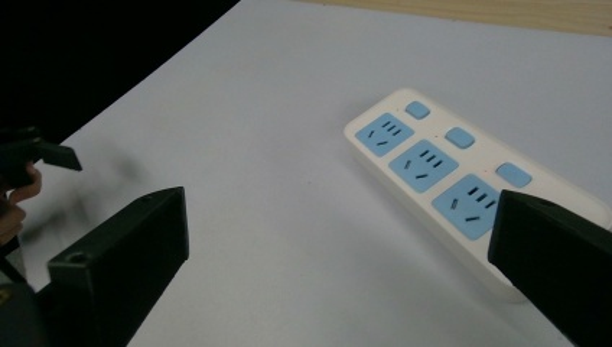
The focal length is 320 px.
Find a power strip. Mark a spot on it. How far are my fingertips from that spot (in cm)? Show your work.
Where the fingertips would meet: pixel (330, 191), depth ≈ 11.2 cm
Power strip: pixel (442, 165), depth ≈ 20.9 cm
Ahead = object depth − fingertip depth = 20.9 − 11.2 = 9.7 cm
Right of the fingertips ≈ 8.2 cm
Down from the fingertips ≈ -1.2 cm
Straight-line distance = √(ahead² + right² + down²) = √(9.7² + 8.2² + (-1.2)²) = 12.8 cm
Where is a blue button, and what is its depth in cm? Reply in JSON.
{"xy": [511, 172], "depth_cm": 19.0}
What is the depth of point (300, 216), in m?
0.259
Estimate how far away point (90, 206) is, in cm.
37.0
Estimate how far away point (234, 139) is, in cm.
34.8
